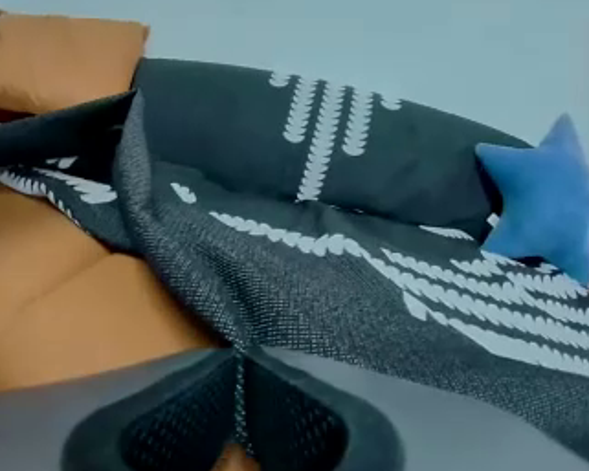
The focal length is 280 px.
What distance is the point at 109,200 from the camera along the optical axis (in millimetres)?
252

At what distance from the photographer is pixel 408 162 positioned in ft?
1.92

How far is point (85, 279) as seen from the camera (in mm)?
179

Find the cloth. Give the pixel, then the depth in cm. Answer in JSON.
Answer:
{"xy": [393, 288], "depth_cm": 24.7}

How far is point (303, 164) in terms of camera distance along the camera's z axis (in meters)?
0.60

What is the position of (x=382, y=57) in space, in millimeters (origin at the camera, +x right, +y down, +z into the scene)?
(229, -426, 598)

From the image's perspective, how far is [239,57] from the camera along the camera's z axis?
62.9 cm

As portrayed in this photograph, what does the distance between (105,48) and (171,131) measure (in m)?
0.30

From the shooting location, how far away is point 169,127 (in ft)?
2.01

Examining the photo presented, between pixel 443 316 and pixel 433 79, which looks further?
pixel 433 79

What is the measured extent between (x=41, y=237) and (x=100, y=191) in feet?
0.28

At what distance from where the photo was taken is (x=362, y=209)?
60.5 cm

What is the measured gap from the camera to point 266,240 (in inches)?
11.46

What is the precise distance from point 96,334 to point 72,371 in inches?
1.13

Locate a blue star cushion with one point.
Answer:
[553, 202]

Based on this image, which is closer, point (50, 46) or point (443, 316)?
point (443, 316)

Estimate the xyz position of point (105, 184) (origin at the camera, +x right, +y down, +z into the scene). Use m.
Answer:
(-0.222, -0.059, 0.276)

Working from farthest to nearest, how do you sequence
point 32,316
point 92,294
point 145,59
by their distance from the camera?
1. point 145,59
2. point 92,294
3. point 32,316

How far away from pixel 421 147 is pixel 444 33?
1.030 ft
